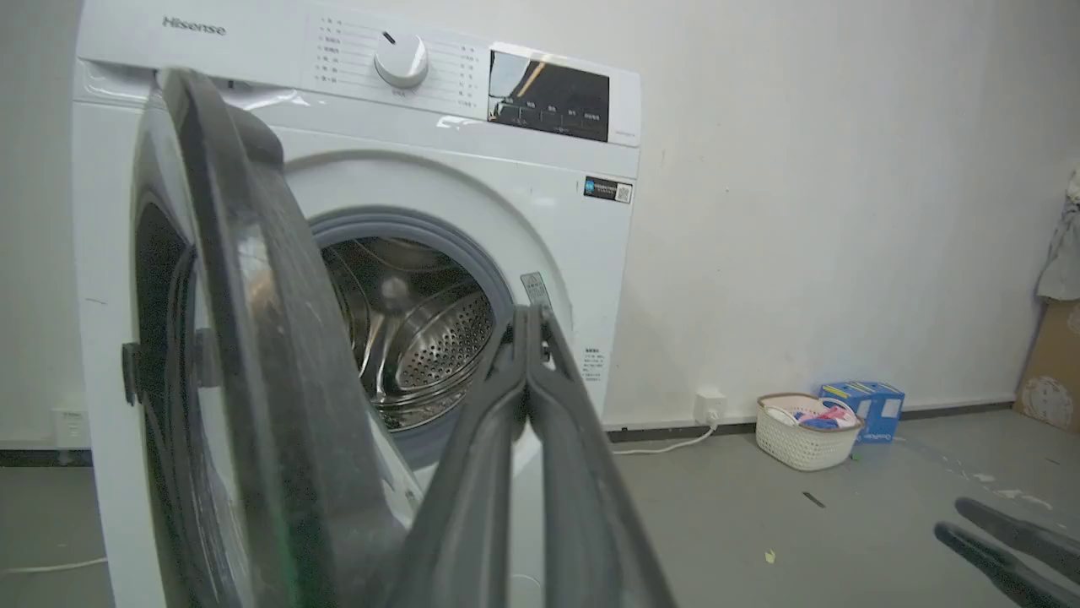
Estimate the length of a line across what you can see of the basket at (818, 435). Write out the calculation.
Physical span ≈ 29.2 cm
Endpoints: (756, 423), (853, 442)
Span in the image = √((853 - 756)² + (442 - 423)²) = 99 px
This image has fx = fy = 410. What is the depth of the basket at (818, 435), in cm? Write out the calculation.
Distance = focal length · physical span / span in the image = 410 · 29.2 / 99 = 120.9 cm
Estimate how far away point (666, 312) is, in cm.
123.3
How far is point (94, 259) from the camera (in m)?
0.393
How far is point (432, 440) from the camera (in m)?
0.560
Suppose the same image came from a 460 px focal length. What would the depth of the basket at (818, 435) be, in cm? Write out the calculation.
Distance = focal length · physical span / span in the image = 460 · 29.2 / 99 = 135.7 cm
